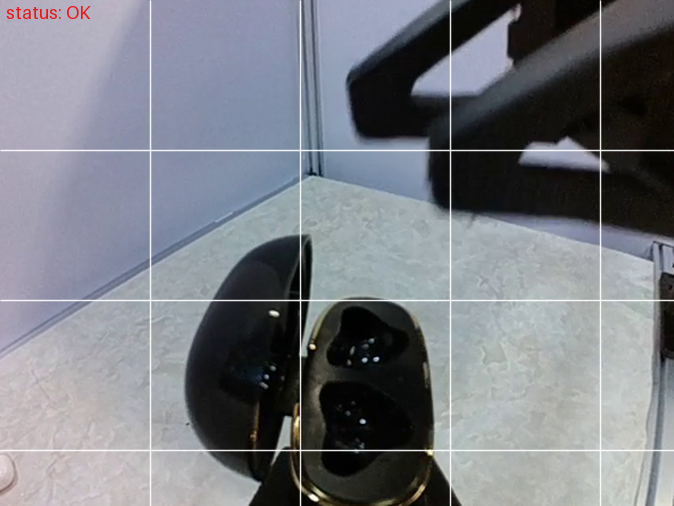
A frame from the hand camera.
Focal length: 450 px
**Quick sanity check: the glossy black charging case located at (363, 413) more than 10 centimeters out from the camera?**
No

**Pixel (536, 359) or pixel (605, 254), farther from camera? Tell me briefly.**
Pixel (605, 254), by depth.

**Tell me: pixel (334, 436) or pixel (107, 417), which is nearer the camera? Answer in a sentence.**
Pretty sure it's pixel (334, 436).

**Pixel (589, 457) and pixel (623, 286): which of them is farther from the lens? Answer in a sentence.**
Pixel (623, 286) lies farther out.

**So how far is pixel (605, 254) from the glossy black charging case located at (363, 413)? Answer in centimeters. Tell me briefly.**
Best guess: 72.0 centimeters.

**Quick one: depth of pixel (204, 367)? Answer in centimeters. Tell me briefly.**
Roughly 7.2 centimeters.

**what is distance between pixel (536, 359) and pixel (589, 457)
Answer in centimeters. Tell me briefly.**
About 14.2 centimeters apart.

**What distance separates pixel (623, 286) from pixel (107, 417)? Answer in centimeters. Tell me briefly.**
69.0 centimeters

